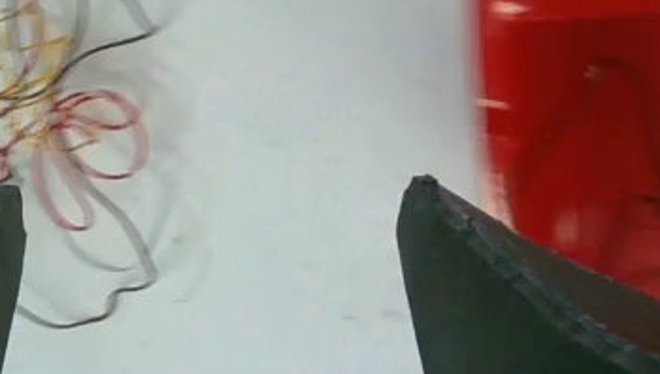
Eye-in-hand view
Tell me the distance from the camera to pixel (374, 10). Roughly is fine. -> 0.31 m.
need distance pixel (374, 10) to pixel (308, 195)
Roughly is fine. -> 0.08 m.
Estimate the true distance between pixel (478, 344) and pixel (295, 4). Roughly is fine. -> 0.23 m.
Pixel (561, 363) and pixel (308, 195): which is further from the camera? -> Pixel (308, 195).
Which object, pixel (295, 4) or pixel (478, 344), has more distance to the camera? -> Pixel (295, 4).
What's the as-the-crow-flies distance from pixel (257, 127) to pixel (272, 240)? Roughly is fine. -> 0.05 m.
Pixel (257, 127) is less than 0.7 m from camera, true? Answer yes or no. -> Yes.
